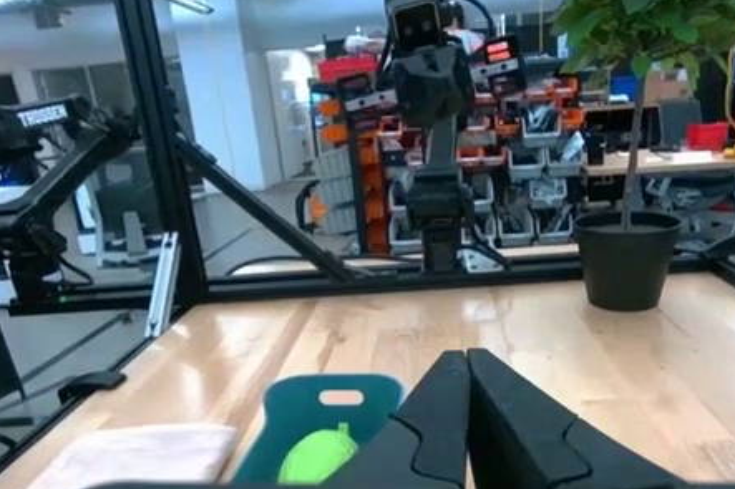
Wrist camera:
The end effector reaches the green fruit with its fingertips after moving 6.4 centimeters to the left, 16.2 centimeters down and 18.1 centimeters forward.
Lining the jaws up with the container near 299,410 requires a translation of 9.4 centimeters to the left and 17.5 centimeters down.
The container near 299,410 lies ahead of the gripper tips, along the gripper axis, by 24.2 centimeters.
